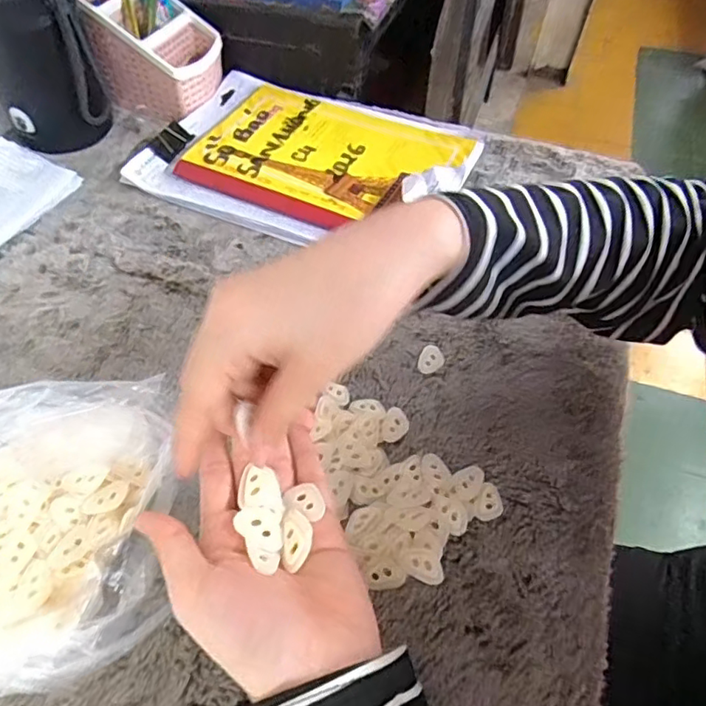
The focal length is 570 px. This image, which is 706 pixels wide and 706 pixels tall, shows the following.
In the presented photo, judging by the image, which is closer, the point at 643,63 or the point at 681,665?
the point at 681,665

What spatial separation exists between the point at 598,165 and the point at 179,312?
417mm

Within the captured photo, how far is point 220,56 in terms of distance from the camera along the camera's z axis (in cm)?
61.1

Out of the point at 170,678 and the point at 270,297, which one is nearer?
the point at 270,297

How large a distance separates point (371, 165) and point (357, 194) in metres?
0.044

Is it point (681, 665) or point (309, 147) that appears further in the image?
point (309, 147)

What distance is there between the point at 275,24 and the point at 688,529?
1.130 m

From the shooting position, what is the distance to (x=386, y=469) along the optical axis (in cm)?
36.6

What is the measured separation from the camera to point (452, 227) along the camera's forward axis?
9.86 inches

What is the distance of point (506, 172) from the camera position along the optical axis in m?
0.553

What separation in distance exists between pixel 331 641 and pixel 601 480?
0.216 m

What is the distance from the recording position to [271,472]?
292mm

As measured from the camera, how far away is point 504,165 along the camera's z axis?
1.834ft

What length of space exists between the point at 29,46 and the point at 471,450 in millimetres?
517

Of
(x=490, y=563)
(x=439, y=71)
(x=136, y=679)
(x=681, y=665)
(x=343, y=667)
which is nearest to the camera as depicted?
(x=343, y=667)

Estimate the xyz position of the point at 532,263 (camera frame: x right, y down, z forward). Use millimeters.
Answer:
(88, -44, 280)

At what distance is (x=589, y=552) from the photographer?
339 mm

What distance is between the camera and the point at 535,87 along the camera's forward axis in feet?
7.037

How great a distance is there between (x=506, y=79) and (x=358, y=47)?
1718 mm

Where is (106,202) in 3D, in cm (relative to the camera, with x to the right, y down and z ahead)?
(-23.0, -14.0, 51.6)

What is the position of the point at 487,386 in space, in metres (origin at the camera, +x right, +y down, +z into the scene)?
(0.094, 0.023, 0.406)

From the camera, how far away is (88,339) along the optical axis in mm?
422

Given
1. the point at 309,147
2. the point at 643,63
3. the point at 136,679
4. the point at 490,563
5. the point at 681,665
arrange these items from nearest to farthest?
the point at 136,679 → the point at 490,563 → the point at 681,665 → the point at 309,147 → the point at 643,63
